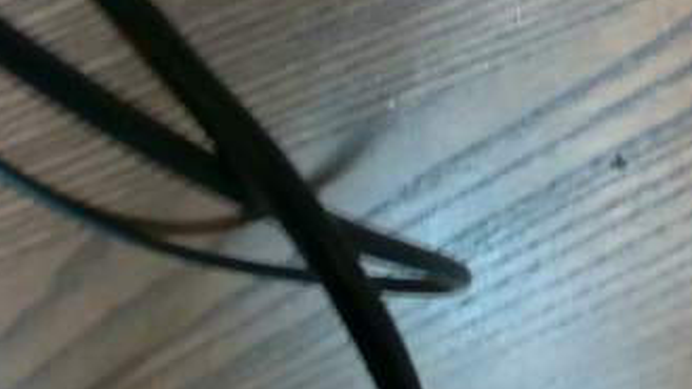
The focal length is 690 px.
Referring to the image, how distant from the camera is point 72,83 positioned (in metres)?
0.17

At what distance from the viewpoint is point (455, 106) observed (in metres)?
0.17

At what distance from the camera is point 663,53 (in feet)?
0.54

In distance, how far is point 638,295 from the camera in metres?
0.20

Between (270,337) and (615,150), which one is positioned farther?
(270,337)

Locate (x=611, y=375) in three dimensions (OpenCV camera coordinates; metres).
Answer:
(0.087, 0.059, 0.212)

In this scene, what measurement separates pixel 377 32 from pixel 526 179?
56mm

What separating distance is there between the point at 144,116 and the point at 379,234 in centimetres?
6.6

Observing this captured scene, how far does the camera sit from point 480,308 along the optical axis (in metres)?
0.20

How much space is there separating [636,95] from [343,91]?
0.07 m

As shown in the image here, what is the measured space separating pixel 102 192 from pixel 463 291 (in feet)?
0.33

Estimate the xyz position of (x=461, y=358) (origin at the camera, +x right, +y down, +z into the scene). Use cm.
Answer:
(3.6, 5.1, 20.8)

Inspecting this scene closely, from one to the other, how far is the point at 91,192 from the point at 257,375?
72 millimetres

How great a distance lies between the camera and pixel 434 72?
16.8 cm

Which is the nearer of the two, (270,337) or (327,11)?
(327,11)

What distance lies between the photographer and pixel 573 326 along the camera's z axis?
0.20 meters

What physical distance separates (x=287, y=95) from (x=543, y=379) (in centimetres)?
12.2

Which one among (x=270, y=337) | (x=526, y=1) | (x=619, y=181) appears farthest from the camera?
(x=270, y=337)

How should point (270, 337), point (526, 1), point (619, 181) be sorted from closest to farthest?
point (526, 1) < point (619, 181) < point (270, 337)

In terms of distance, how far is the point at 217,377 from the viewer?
210 mm

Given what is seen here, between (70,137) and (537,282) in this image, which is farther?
(537,282)

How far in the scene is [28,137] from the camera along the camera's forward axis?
0.17 metres

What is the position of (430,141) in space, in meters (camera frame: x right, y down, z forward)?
(0.022, -0.013, 0.176)
